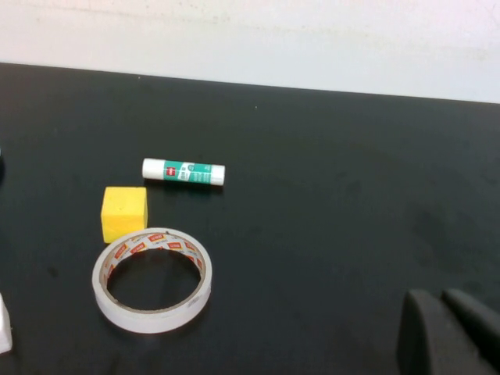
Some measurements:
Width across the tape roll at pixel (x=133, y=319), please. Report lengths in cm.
9.5 centimetres.
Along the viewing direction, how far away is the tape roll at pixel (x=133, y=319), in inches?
14.4 inches.
